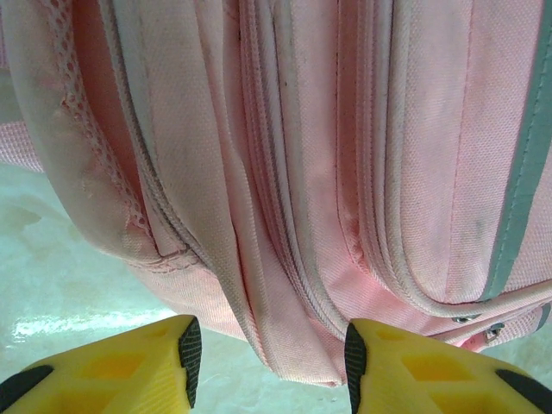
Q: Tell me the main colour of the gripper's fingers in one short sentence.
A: The gripper's fingers are mainly yellow.
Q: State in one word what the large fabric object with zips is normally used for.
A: Carrying
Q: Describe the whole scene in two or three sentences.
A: A pink backpack with several zips and a grey strip fills most of the view, resting on a pale, shiny surface. Two yellow gripper fingers with black pads reach in from the bottom edge.
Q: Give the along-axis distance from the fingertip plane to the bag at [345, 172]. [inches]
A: 1.1 inches more.
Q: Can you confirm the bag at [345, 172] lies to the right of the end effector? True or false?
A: true
